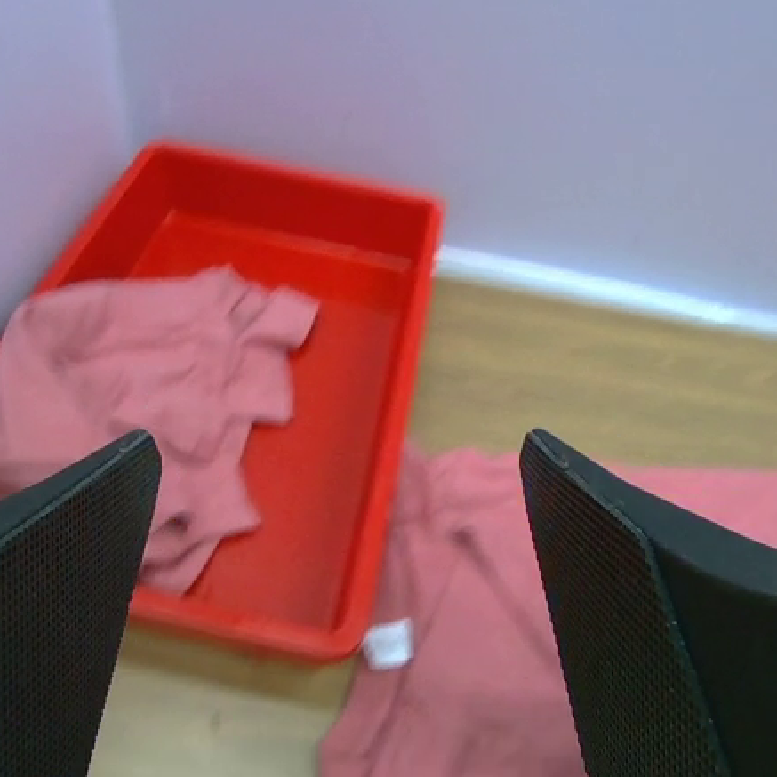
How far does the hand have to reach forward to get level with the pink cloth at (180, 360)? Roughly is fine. 10 in
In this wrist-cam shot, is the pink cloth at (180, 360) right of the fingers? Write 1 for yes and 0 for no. 0
